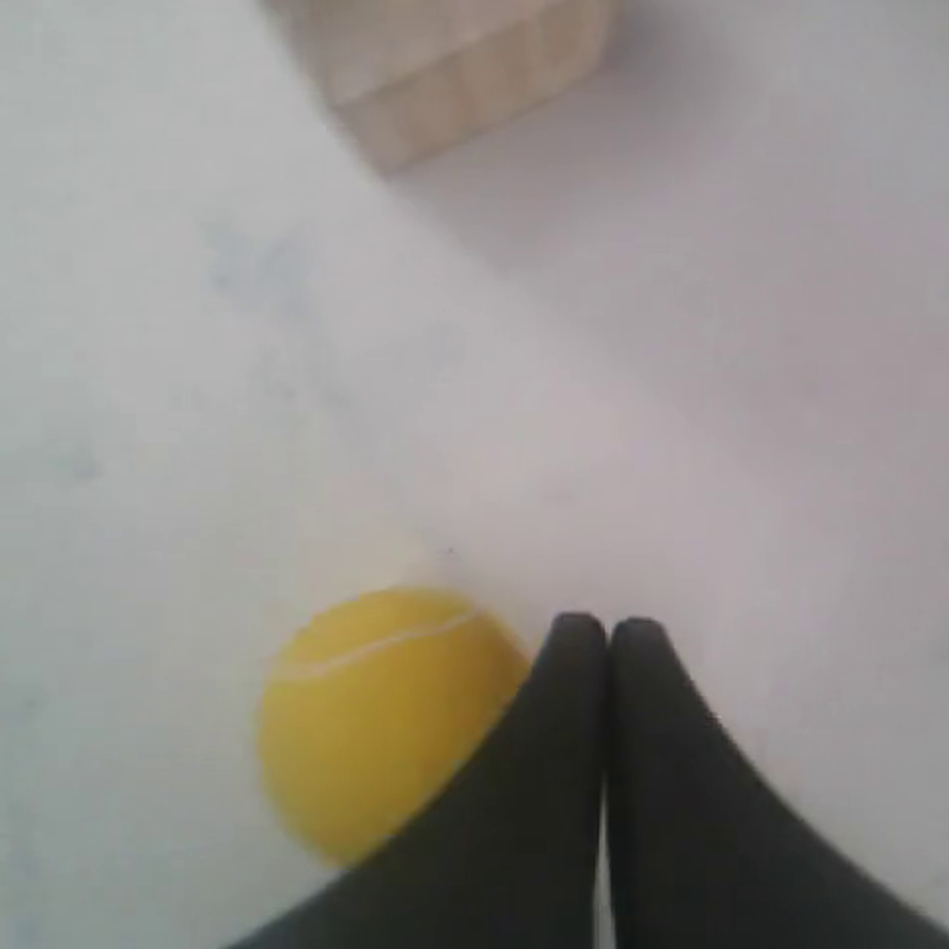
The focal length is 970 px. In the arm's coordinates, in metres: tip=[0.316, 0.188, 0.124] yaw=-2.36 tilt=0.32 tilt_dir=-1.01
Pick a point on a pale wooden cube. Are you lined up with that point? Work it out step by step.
Pale wooden cube: pixel (463, 68)
Going straight down, the gripper lands at: (563, 544)
Offset right in the picture ≈ -0.023 m
Offset up in the picture ≈ 0.095 m
Picture right, in the arm's axes = (cos(yaw), sin(yaw)) = (cos(-2.36), sin(-2.36)) = (-0.710, -0.704)
Picture up, in the arm's axes = (-sin(yaw), cos(yaw)) = (0.704, -0.710)
Move = offset right × picture right + offset up × picture up = -0.023 × (-0.710, -0.704) + 0.095 × (0.704, -0.710) = (0.083, -0.051) m
New position = tip + move = (0.316, 0.188) + (0.083, -0.051) = (0.399, 0.137) m
Distance to move = √(0.083² + (-0.051)²) = 0.097 m
Lined up (within 0.02 m)? 0.097 ≥ 0.02, so no
